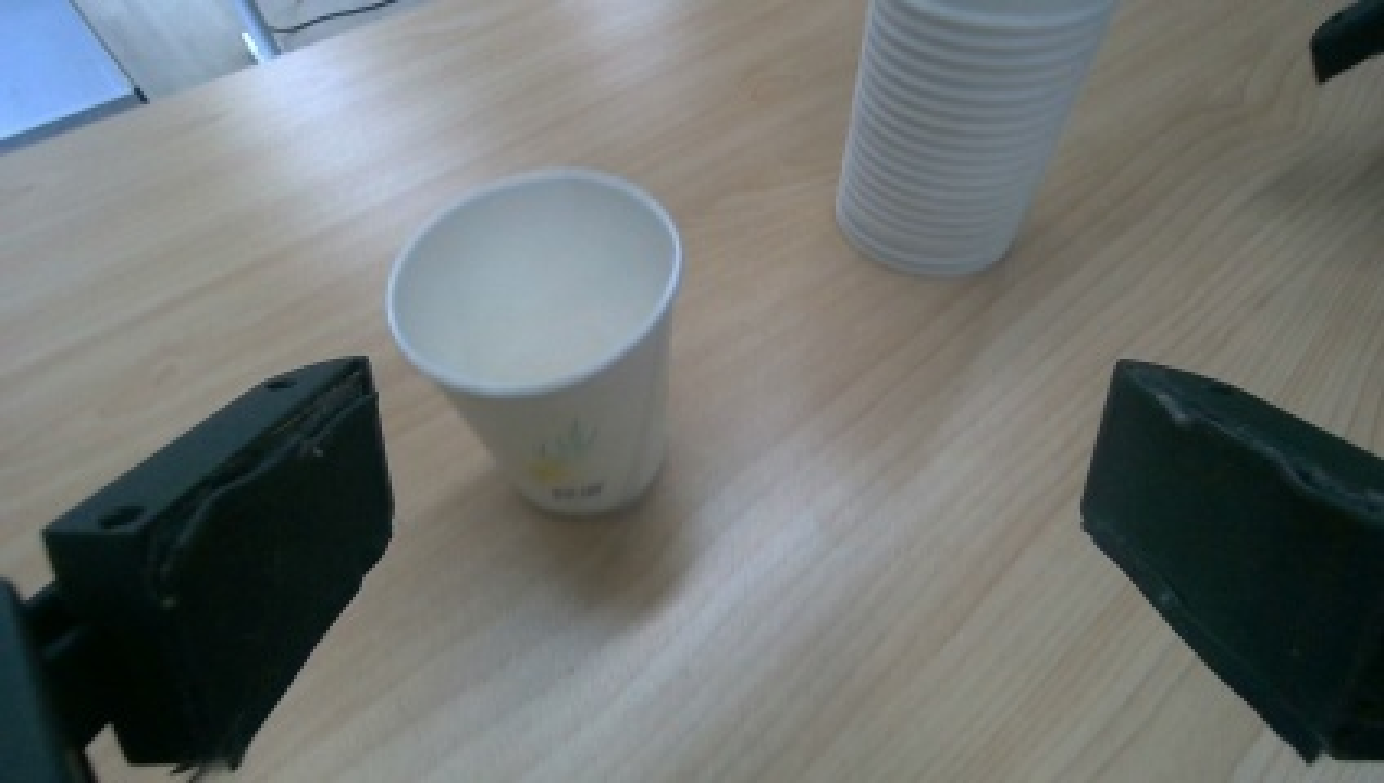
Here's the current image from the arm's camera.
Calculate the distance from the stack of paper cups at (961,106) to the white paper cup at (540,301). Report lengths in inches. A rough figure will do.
6 in
